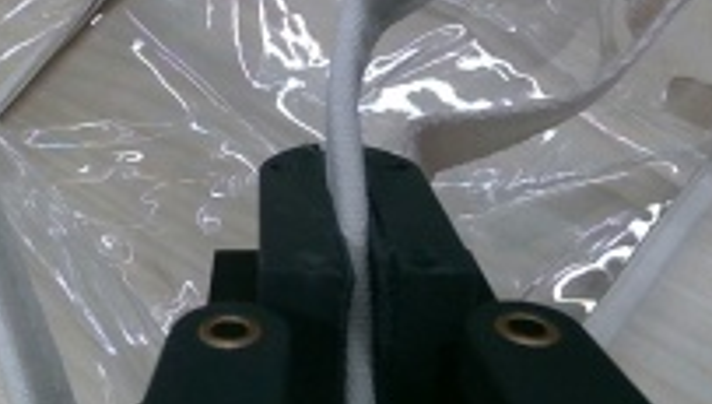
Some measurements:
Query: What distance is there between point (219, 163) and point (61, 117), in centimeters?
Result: 7.2cm.
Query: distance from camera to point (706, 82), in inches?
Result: 12.3in.
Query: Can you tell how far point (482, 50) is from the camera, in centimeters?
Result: 31.4cm.
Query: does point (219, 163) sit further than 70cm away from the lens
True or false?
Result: False.
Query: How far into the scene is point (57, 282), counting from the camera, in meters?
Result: 0.289m.
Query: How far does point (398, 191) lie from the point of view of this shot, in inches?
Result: 3.8in.
